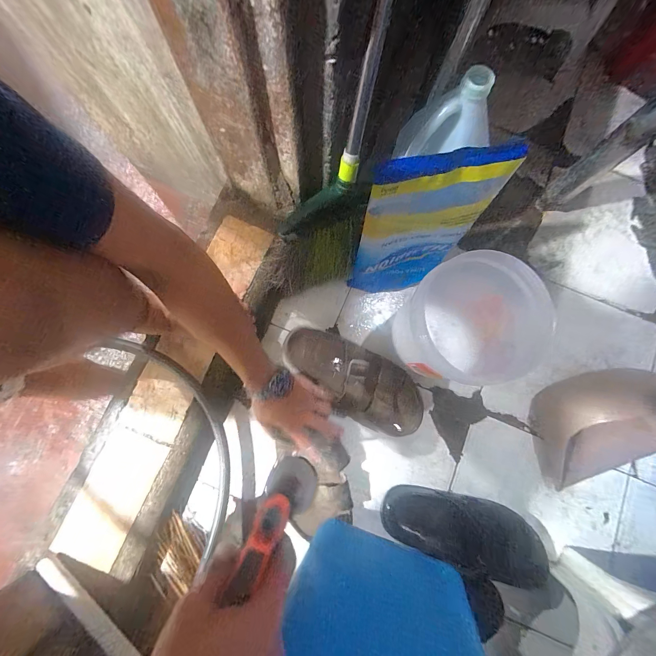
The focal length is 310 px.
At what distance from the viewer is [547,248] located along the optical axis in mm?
622

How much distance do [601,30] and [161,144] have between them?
38.38 inches

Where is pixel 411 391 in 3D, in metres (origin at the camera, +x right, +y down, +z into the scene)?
(0.145, 0.110, 0.531)

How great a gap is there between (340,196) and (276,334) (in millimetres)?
266

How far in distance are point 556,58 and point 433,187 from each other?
0.514 m

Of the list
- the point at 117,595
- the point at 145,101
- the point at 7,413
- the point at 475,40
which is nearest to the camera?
the point at 117,595

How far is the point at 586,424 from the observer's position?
1.536ft

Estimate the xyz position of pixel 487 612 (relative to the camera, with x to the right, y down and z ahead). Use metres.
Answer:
(0.245, 0.436, 0.471)

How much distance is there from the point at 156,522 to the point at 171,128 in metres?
0.860

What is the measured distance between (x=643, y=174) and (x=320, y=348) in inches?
29.17

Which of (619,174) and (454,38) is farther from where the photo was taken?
(619,174)

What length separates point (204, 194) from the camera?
3.339 ft

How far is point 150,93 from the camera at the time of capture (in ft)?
2.219

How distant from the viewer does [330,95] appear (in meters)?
0.340

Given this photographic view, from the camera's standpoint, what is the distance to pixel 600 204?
625mm

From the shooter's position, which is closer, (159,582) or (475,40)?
(159,582)

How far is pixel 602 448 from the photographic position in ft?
1.797

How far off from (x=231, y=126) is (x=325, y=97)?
133mm

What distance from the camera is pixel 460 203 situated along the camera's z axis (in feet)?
1.287

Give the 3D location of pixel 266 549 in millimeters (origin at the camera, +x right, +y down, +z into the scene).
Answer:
(-46, 166, 229)

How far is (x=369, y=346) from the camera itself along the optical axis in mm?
586

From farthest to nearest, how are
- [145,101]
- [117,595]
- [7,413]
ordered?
[7,413], [145,101], [117,595]

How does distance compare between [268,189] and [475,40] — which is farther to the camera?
[475,40]
